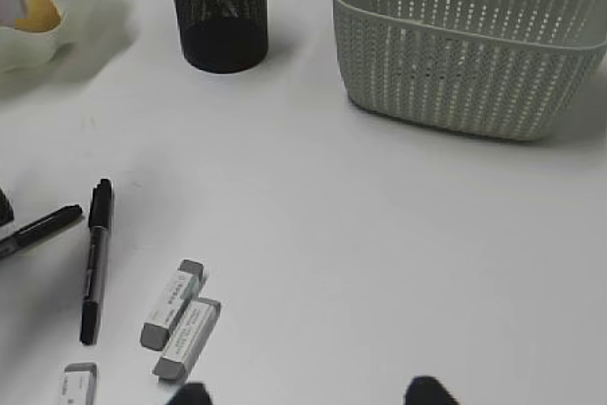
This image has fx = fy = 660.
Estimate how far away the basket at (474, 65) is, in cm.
45.6
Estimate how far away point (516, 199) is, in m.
0.453
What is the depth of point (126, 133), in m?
0.496
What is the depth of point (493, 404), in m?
0.357
